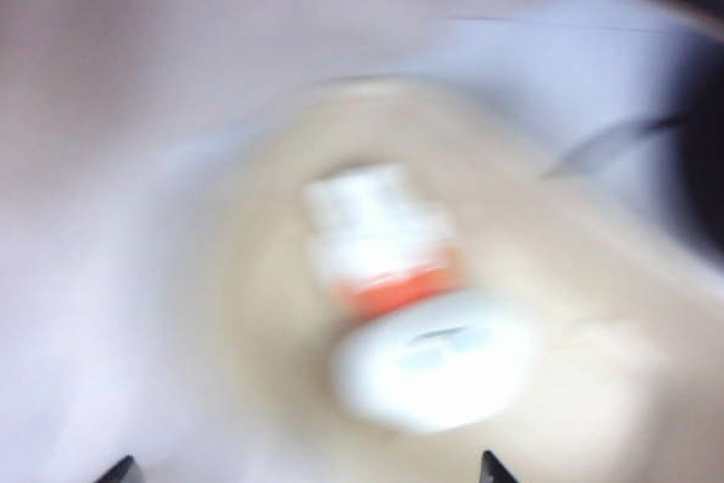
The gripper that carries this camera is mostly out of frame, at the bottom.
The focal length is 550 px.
**Question:** Work out how far left or right the white egg-shaped doll at pixel (432, 371) is from the claw. [mm] A rough figure will do.
**Answer:** 29 millimetres to the right to line up with the white egg-shaped doll at pixel (432, 371).

**Question:** Tell me whether the jaws would still fall short of the white egg-shaped doll at pixel (432, 371) once pushed 100 millimetres along their axis. (Y/N)
**Answer:** N.

